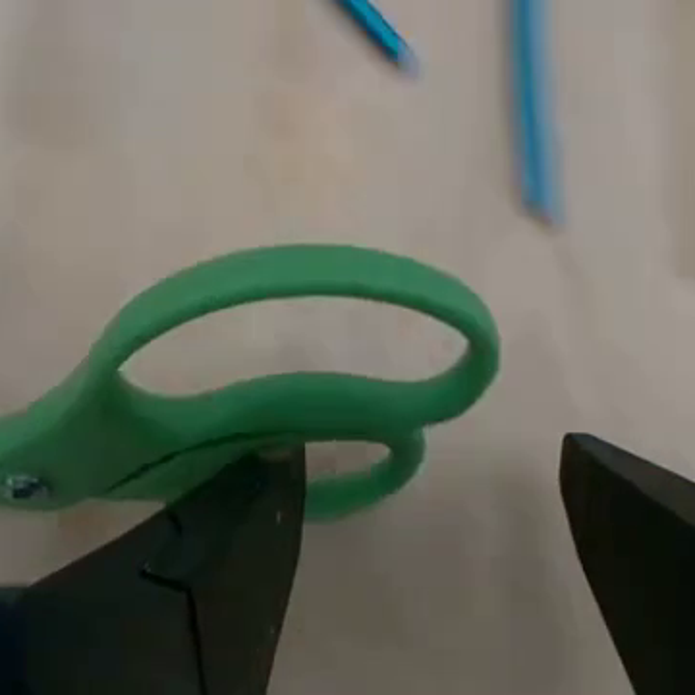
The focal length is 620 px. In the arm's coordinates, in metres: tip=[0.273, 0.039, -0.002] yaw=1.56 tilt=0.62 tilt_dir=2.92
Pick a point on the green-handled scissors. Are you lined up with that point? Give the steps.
Green-handled scissors: at (111, 443)
Where the gripper would land if lowered straight down: (428, 456)
Error right in the picture ≈ -0.048 m
Error up in the picture ≈ -0.002 m
Picture right, in the arm's axes = (cos(yaw), sin(yaw)) = (cos(1.56), sin(1.56)) = (0.011, 1.000)
Picture up, in the arm's axes = (-sin(yaw), cos(yaw)) = (-1.000, 0.011)
Move = error right × picture right + error up × picture up = -0.048 × (0.011, 1.000) + (-0.002) × (-1.000, 0.011) = (0.001, -0.048) m
Target = tip + move = (0.273, 0.039) + (0.001, -0.048) = (0.274, -0.009) m
Length of the move = √(0.001² + (-0.048)²) = 0.048 m
Lined up (within 0.02 m)? 0.048 ≥ 0.02, so no
